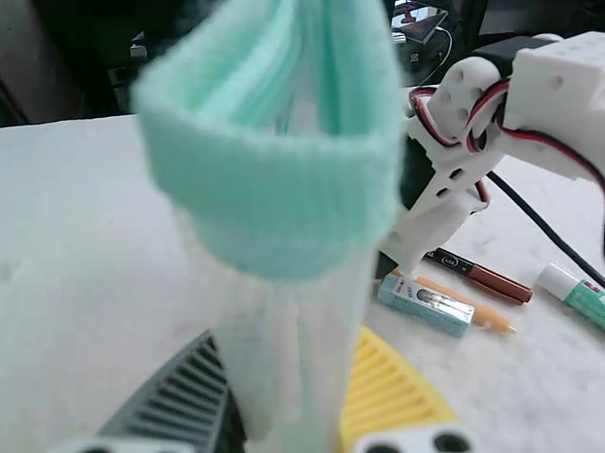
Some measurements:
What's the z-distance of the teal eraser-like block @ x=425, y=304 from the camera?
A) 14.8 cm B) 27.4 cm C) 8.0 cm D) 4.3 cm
B) 27.4 cm
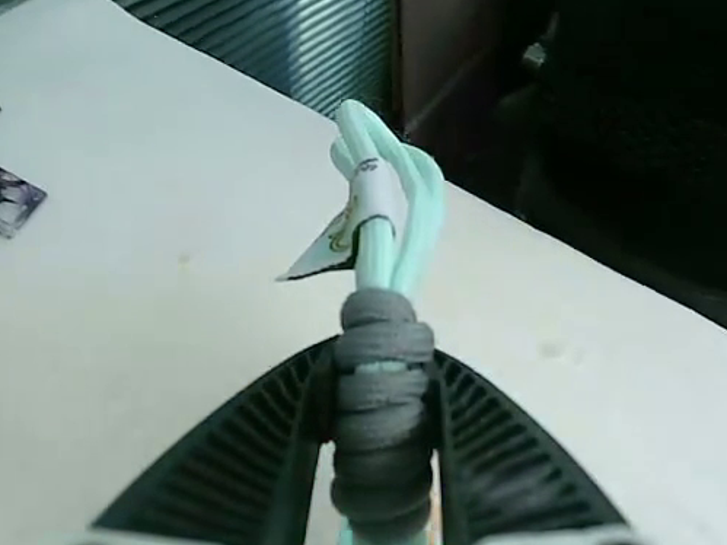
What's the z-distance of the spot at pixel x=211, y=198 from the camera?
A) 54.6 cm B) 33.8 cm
A) 54.6 cm
